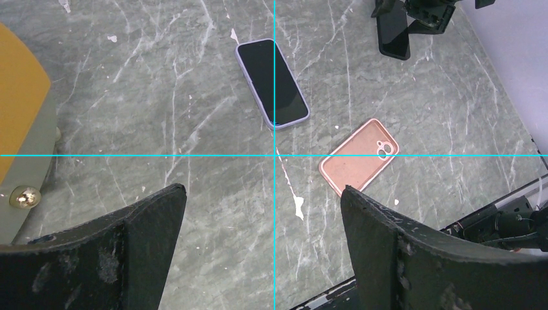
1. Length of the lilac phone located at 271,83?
15.2 centimeters
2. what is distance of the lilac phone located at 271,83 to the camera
44.0 centimeters
